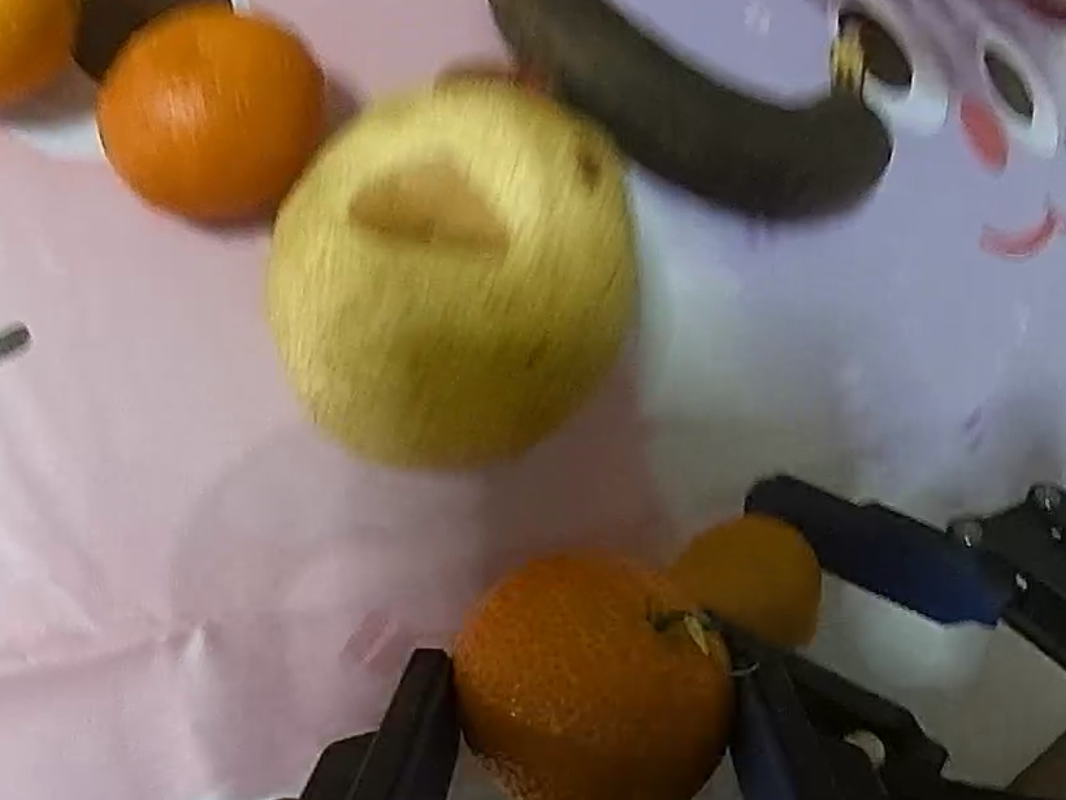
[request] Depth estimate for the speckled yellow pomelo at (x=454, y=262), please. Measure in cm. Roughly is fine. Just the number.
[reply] 12
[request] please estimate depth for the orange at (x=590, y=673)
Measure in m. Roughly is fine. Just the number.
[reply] 0.10
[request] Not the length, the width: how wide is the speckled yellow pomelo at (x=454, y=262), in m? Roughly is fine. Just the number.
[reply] 0.06
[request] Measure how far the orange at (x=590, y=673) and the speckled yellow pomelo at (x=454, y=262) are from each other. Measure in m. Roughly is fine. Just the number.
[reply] 0.06
